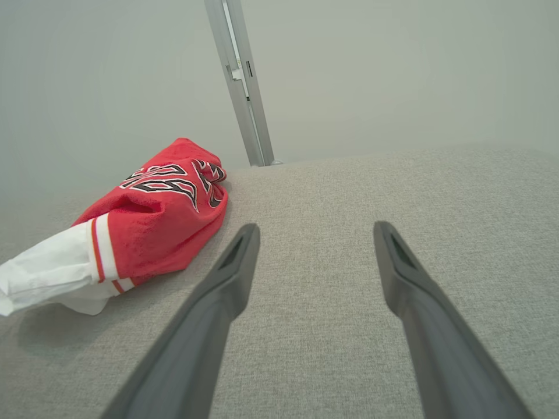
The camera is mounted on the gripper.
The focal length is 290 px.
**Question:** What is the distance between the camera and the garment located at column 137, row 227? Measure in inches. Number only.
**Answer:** 9.5

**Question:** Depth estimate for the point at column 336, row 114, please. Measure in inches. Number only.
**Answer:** 28.9

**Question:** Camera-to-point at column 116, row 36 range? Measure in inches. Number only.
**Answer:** 27.3

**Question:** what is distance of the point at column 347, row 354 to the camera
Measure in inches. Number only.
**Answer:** 7.6

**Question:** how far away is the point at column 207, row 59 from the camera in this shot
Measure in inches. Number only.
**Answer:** 27.6

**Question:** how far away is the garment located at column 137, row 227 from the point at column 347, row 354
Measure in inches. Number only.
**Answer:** 7.4

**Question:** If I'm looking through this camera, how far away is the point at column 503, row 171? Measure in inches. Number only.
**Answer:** 13.5

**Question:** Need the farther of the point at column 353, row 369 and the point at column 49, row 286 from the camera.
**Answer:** point at column 49, row 286

